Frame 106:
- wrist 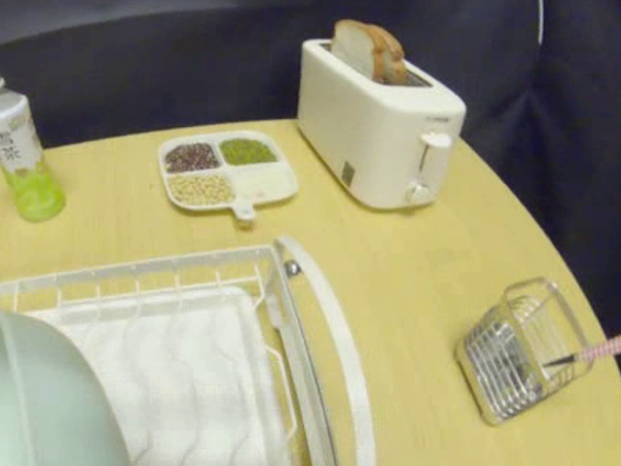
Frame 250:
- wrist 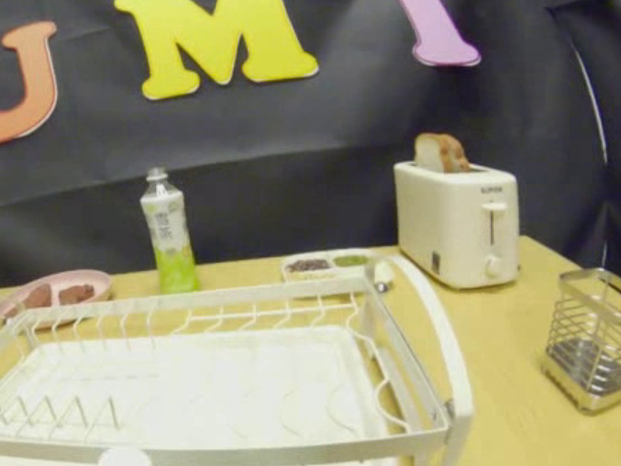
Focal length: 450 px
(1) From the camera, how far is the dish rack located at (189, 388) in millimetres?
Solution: 372 millimetres
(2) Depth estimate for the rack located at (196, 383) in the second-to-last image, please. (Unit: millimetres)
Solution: 341 millimetres
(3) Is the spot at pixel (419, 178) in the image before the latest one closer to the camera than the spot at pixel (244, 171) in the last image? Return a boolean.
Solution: True
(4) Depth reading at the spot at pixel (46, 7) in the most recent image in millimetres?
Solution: 715 millimetres
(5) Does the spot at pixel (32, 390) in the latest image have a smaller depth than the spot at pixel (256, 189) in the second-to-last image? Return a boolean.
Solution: True
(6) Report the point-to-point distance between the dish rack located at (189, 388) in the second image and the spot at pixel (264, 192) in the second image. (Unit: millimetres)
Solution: 555 millimetres
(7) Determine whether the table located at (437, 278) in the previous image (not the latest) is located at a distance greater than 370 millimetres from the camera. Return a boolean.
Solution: True
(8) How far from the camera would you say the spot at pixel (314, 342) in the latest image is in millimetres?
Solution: 464 millimetres
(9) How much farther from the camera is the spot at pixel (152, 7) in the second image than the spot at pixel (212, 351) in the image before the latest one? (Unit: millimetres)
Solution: 395 millimetres
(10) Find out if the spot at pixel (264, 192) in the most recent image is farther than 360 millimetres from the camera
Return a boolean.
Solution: True
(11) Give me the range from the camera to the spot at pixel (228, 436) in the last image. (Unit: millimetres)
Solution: 299 millimetres
